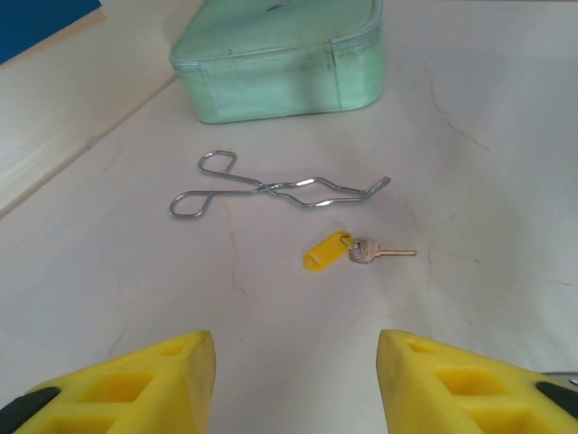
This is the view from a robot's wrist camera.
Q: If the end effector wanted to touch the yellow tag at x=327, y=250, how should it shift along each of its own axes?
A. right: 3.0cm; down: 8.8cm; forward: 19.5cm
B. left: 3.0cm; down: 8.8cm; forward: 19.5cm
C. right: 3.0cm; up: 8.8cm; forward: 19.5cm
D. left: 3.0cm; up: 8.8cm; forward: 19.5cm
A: A
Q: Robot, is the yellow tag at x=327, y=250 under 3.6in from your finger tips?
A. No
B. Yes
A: A
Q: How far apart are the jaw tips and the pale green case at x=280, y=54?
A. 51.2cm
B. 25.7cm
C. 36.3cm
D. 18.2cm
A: C
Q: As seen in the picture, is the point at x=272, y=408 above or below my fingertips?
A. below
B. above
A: A
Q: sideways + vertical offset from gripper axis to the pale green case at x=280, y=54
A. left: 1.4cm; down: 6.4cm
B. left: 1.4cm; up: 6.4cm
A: B
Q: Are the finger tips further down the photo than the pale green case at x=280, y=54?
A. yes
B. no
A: A
